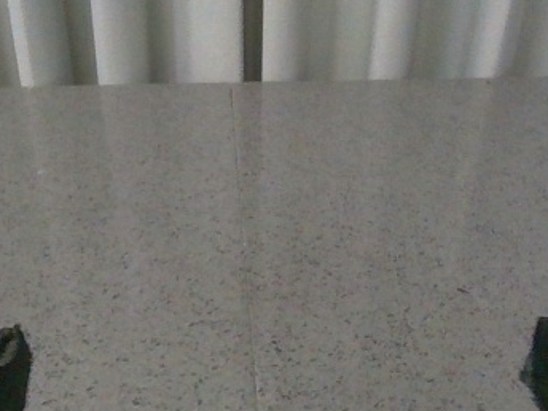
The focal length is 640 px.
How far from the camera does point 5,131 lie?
56.0 cm

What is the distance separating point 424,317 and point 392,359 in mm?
41

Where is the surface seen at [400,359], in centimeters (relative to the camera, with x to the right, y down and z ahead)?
(6.5, 8.0, 33.7)

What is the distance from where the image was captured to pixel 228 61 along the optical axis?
69.1 centimetres

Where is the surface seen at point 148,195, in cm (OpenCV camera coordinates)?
(-9.4, -0.8, 47.1)

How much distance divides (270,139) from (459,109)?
202 millimetres

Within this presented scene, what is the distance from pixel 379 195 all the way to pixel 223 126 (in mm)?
174

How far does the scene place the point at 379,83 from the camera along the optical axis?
696mm

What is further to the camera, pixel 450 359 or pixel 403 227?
pixel 403 227

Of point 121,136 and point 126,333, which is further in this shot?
point 121,136

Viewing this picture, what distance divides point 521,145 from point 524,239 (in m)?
0.156

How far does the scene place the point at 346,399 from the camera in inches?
12.24

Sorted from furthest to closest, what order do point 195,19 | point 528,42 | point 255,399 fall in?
point 528,42
point 195,19
point 255,399

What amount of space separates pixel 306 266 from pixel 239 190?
0.348 ft

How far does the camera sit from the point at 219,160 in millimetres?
525

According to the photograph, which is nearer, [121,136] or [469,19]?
[121,136]

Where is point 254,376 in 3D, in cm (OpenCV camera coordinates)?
(-1.0, 8.6, 31.9)

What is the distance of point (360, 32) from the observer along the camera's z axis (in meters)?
0.706

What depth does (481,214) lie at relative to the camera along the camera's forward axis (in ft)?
1.539

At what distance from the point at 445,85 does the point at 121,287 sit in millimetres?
459

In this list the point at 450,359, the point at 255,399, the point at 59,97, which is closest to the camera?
the point at 255,399

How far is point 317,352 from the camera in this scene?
1.105 feet

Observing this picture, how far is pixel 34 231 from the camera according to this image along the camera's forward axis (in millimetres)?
420
